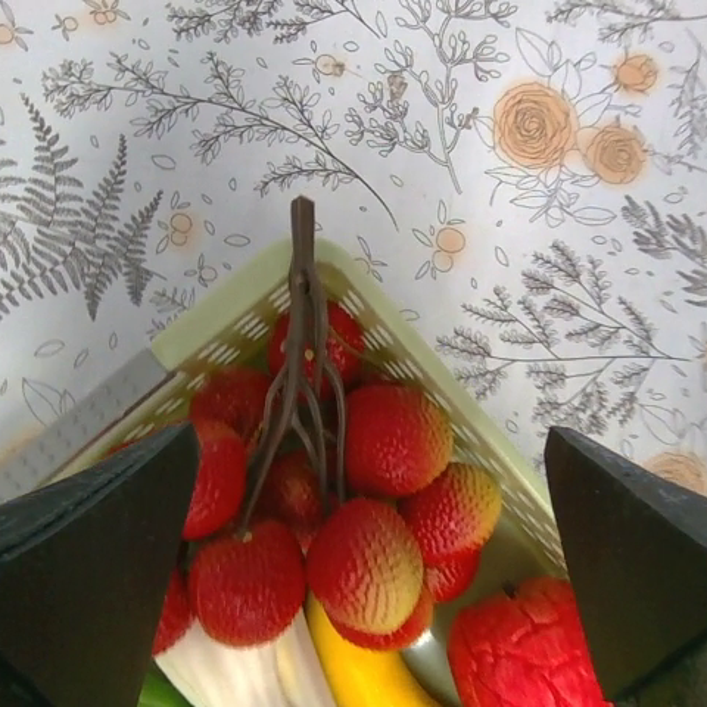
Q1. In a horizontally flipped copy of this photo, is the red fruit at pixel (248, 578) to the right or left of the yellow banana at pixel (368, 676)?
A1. Right.

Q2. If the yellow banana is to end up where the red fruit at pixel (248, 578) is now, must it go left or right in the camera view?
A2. Left.

